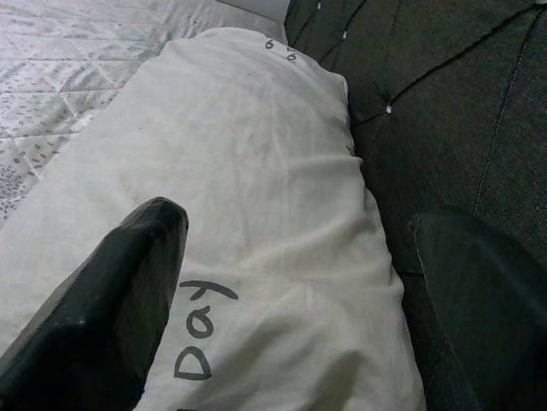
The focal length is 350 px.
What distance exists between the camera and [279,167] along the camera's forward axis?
30.4 centimetres

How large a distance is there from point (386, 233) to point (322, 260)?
0.198 meters

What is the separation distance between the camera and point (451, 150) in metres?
0.348

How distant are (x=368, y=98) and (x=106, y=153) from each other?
0.401 meters

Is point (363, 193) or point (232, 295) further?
point (363, 193)

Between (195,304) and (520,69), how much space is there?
31.7 centimetres

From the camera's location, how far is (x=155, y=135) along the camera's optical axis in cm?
30.7

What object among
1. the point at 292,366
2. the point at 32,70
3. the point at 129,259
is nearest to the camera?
the point at 129,259

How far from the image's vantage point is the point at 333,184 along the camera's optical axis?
0.321m

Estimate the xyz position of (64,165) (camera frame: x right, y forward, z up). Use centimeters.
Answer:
(-18.2, 30.0, 3.1)

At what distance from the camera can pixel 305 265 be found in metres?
0.240

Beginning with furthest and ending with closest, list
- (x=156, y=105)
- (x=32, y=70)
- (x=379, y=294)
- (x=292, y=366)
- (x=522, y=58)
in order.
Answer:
(x=32, y=70) > (x=156, y=105) > (x=522, y=58) > (x=379, y=294) > (x=292, y=366)

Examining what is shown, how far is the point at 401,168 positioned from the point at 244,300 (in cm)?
29.5

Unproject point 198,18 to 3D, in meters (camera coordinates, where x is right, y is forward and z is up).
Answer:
(-0.230, 1.050, 0.555)

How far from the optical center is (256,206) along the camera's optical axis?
264 mm

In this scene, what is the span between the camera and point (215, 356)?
201 mm

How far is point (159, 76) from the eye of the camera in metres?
0.410

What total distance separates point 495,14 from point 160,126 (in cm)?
33.3

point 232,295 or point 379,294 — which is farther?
point 379,294

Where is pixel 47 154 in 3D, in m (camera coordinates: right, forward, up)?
(-0.306, 0.467, 0.064)

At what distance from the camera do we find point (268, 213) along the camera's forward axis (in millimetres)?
264

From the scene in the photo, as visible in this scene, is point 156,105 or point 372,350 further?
point 156,105

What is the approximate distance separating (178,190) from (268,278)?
0.097 metres
